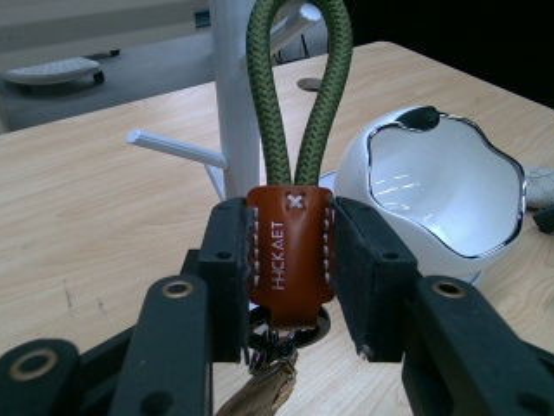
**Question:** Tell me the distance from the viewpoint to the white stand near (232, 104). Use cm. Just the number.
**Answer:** 17.0

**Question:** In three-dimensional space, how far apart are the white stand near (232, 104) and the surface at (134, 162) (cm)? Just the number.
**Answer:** 28.0

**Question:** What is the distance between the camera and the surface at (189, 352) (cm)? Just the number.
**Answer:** 5.5

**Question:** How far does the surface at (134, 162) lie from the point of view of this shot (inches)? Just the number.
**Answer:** 16.2

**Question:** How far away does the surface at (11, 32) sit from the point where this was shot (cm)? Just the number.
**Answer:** 100.8

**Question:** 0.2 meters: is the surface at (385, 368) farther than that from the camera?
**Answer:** Yes.

